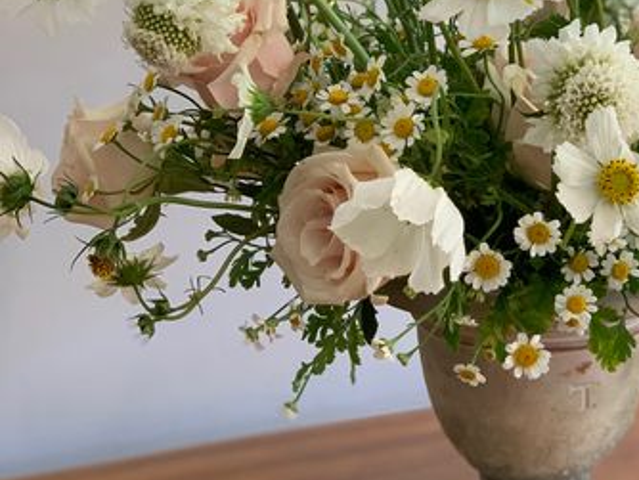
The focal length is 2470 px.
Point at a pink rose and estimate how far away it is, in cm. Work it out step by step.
Pixel: (314, 220)
Endpoints: (312, 303), (337, 150)
Apparent size = √((337 − 312)² + (303 − 150)²) = 155 px
Real size ≈ 6.3 cm
Depth = focal length × real size ÷ apparent size = 2470 × 6.3 ÷ 155 = 100.4 cm
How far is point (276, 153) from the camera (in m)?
1.06
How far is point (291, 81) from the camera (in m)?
1.05
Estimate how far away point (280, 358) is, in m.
1.40
